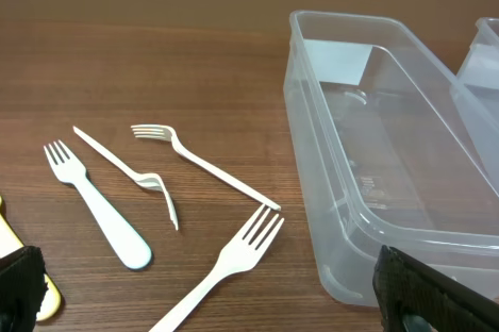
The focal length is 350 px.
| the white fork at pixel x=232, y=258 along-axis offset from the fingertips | 0.127 m |
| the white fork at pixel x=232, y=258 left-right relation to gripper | right |
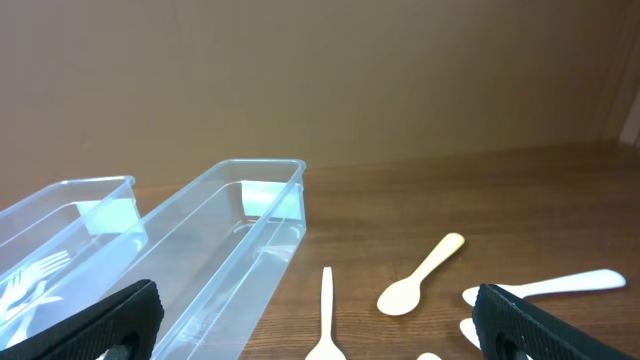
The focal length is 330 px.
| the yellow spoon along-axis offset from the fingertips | 0.191 m |
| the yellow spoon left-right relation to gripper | right |
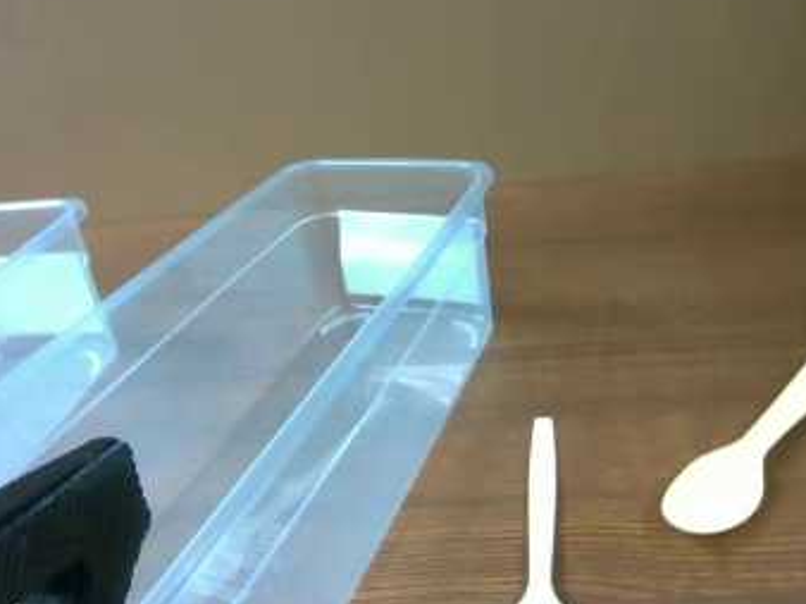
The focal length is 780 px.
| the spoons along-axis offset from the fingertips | 0.189 m |
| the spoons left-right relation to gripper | right |
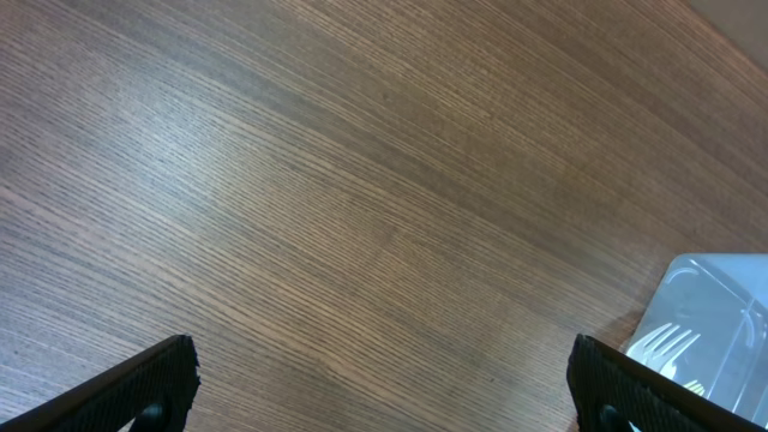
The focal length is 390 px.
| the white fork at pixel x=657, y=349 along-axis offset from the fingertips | 0.148 m |
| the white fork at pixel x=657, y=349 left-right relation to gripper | right |
